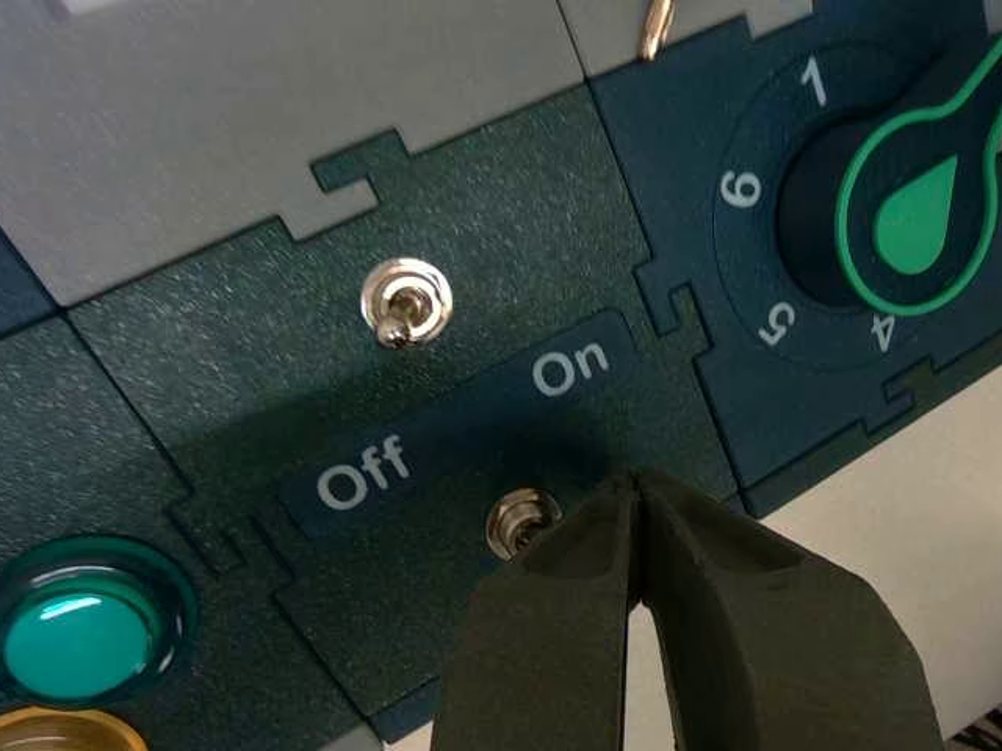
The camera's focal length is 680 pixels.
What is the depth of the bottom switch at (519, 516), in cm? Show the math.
Physical span ≈ 1.7 cm
Edges: (487, 543), (550, 492)
Span in the image = √((550 − 487)² + (543 − 492)²) = 81 px
Distance = focal length × physical span ÷ span in the image = 680 × 1.7 ÷ 81 = 14.3 cm
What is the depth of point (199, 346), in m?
0.118
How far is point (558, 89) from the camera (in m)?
0.129
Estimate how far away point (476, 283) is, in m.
0.132
